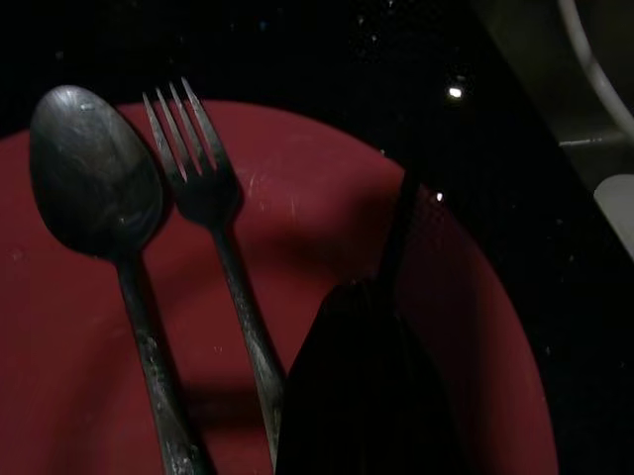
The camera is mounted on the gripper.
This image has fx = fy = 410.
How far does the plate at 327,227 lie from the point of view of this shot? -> 0.134 m
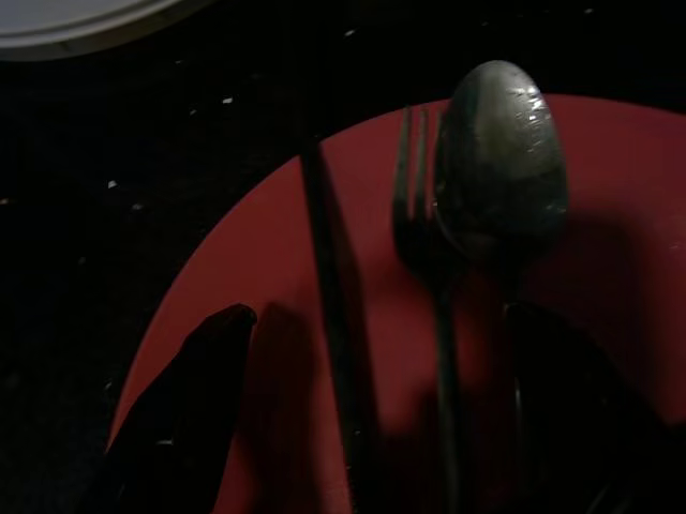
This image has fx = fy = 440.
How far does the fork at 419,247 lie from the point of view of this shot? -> 0.107 m
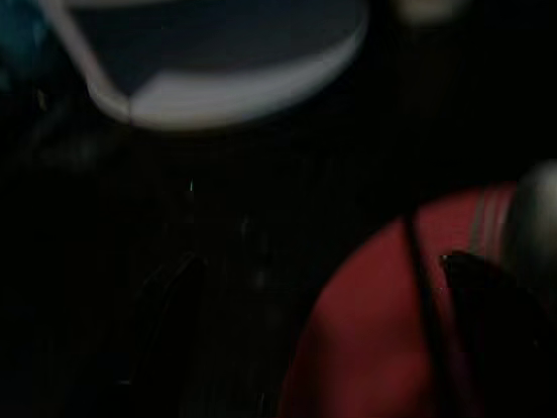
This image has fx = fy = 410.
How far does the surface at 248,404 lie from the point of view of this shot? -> 0.156 m
